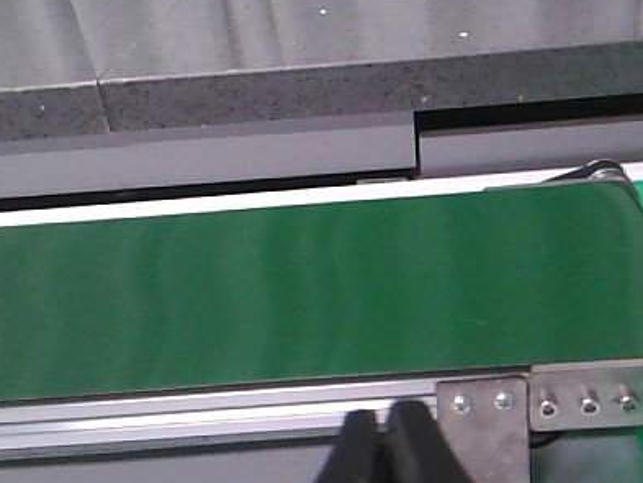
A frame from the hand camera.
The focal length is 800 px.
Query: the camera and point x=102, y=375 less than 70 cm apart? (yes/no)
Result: yes
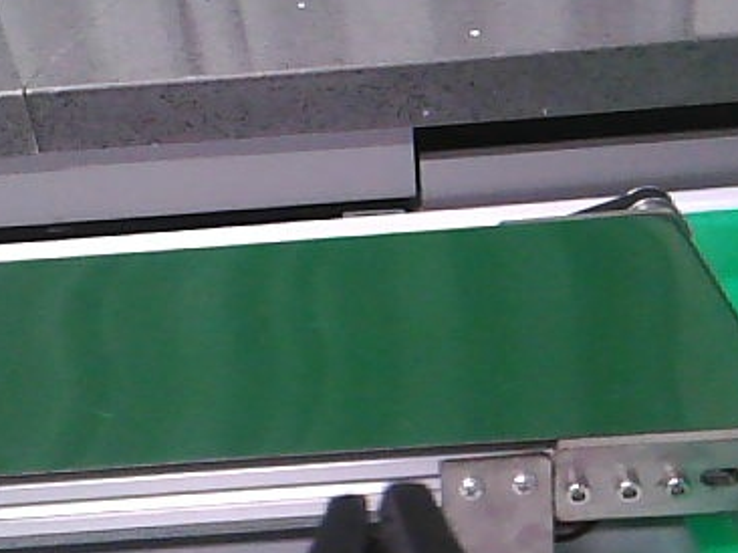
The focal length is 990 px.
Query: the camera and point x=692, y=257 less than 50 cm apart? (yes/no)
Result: yes
